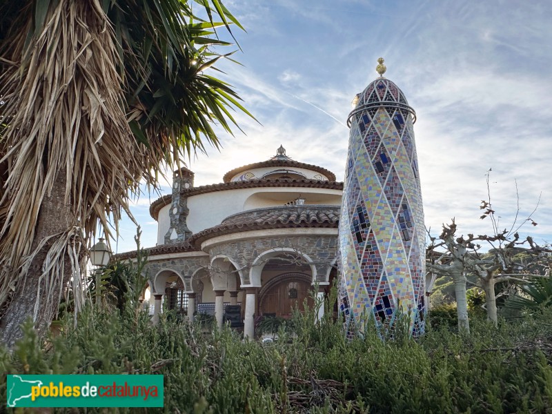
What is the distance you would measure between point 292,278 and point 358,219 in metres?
10.8

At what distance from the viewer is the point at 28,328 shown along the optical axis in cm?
158

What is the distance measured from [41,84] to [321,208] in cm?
859

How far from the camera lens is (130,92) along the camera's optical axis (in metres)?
5.31

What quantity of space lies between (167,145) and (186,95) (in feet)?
2.47

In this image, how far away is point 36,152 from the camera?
12.4ft

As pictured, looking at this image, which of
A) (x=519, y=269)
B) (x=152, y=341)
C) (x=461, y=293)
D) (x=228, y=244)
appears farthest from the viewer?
(x=228, y=244)

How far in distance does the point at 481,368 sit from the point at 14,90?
500 centimetres

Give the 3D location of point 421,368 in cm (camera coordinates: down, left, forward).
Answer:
(107, -97, 272)

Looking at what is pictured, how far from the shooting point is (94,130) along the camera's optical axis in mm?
4082

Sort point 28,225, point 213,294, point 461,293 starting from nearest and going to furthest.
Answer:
point 28,225, point 461,293, point 213,294

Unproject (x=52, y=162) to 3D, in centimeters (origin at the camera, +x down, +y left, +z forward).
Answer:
(-41, 208, 382)

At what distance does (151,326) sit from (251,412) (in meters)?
1.31

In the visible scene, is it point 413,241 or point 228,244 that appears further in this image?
point 228,244

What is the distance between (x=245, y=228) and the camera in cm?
1110

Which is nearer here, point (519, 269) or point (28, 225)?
point (28, 225)

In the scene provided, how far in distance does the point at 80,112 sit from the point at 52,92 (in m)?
0.30

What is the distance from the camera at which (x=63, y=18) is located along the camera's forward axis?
13.2ft

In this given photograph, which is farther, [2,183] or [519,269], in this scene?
[519,269]

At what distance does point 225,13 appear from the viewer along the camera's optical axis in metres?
5.05

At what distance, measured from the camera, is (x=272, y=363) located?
282 cm

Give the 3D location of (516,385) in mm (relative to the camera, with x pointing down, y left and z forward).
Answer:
(1053, -1420, 2422)

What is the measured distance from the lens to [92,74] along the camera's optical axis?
4.11m
